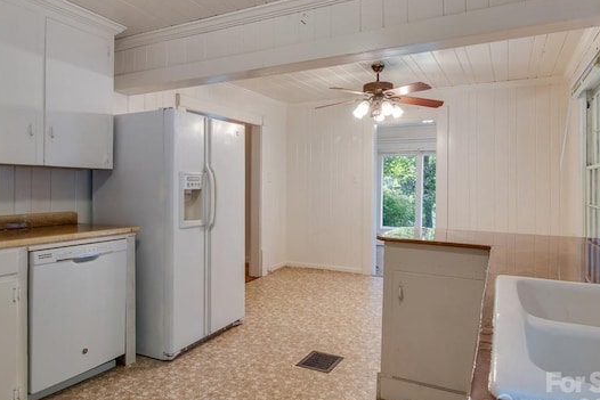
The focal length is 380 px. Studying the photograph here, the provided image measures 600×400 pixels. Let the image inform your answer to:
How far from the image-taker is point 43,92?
94.3 inches

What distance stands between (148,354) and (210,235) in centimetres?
93

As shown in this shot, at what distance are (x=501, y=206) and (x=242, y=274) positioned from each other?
3046 mm

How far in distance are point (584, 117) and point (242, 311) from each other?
11.1 ft

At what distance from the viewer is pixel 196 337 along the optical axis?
9.20 ft

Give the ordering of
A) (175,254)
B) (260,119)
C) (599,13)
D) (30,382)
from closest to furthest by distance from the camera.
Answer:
(599,13), (30,382), (175,254), (260,119)

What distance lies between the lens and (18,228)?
2.53 m

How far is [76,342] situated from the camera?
2231mm

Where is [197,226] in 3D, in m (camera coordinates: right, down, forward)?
(-0.75, 0.19, 2.80)

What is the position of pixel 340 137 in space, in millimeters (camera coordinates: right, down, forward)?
(559, -866, 5210)

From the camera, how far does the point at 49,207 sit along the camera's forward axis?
2746 millimetres

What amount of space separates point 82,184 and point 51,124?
0.62 m

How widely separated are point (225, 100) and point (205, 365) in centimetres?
283

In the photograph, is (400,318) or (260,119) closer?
(400,318)

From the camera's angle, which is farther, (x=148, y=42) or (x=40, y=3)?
(x=148, y=42)

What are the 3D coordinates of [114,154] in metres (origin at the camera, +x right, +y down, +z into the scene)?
(-1.38, -0.34, 2.82)

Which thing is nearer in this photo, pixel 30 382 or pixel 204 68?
pixel 30 382

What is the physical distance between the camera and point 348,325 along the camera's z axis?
3259mm

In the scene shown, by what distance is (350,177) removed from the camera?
17.0ft

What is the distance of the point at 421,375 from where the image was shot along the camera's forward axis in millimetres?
2070

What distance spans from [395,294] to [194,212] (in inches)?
62.4

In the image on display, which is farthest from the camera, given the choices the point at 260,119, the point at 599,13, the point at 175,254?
the point at 260,119

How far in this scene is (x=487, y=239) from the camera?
207 cm
